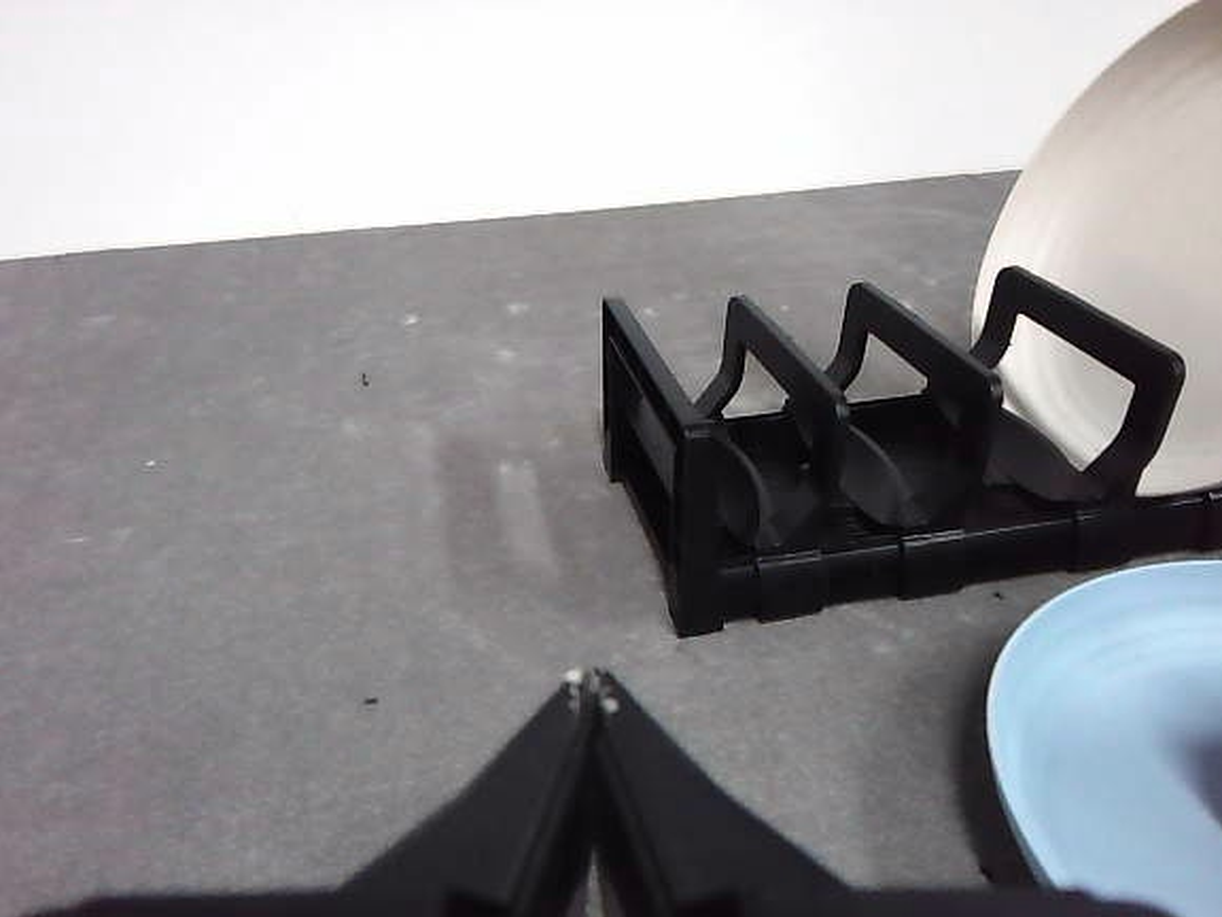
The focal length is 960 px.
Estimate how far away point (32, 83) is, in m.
0.660
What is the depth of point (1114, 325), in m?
0.348
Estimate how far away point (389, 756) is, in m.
0.283
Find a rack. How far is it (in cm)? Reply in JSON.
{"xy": [802, 508], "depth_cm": 32.7}
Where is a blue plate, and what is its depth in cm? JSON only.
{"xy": [1119, 722], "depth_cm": 28.4}
